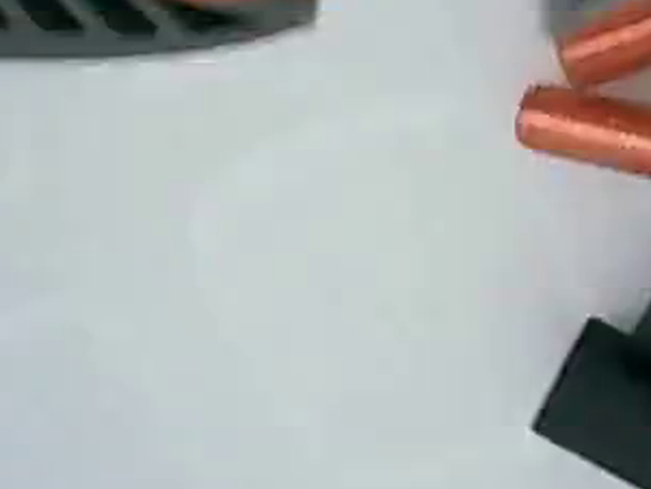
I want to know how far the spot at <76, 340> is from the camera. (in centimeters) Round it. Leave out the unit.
26
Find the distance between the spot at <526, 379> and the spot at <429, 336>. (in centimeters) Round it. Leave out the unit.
4
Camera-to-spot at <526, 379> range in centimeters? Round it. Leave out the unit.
32
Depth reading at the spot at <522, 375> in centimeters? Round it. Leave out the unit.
32
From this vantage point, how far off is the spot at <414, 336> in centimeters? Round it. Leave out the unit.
31
